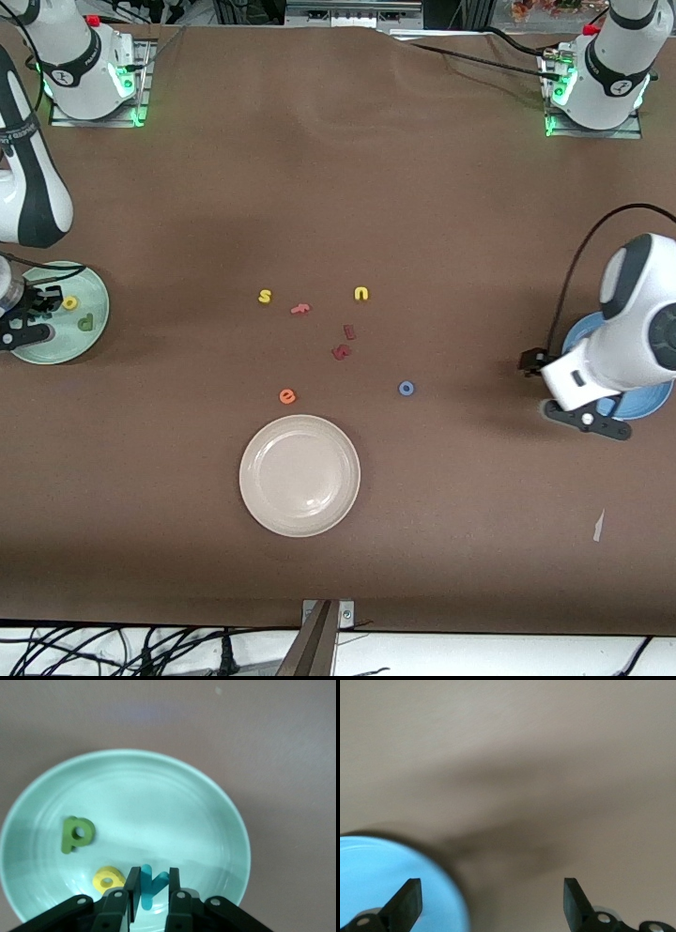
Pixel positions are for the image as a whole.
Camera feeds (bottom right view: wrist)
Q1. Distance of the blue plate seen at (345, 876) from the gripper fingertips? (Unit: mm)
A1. Approximately 173 mm.

